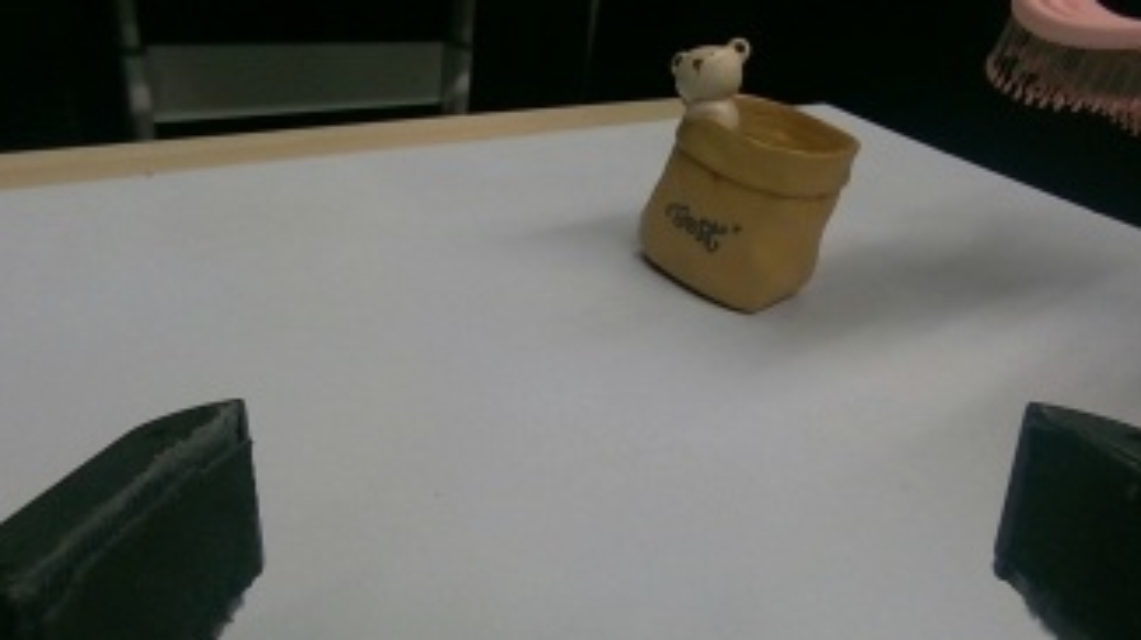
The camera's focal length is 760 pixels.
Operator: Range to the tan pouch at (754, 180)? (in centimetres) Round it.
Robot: 32 cm or so.
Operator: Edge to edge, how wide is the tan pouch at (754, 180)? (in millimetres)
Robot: About 75 mm across.
